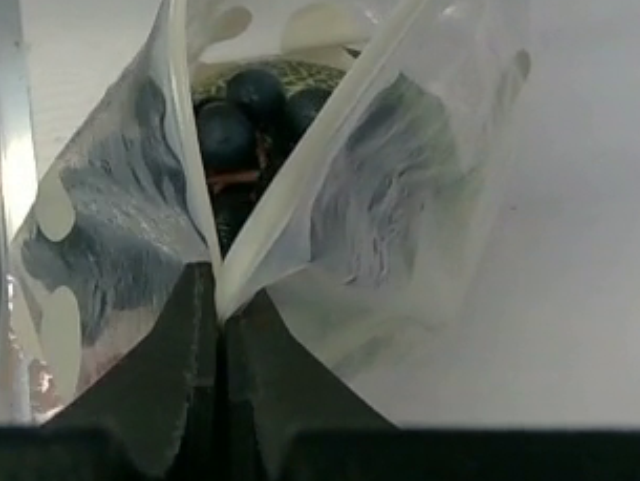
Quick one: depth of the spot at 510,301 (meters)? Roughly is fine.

It's roughly 0.38 m from the lens.

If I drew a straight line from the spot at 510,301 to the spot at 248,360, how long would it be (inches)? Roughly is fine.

That's roughly 12 in.

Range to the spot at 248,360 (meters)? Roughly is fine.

Somewhere near 0.10 m.

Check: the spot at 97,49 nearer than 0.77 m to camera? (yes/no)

Yes.

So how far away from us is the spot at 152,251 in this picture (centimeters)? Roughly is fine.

Its depth is about 16 cm.

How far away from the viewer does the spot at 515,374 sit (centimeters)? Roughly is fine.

Depth: 38 cm.

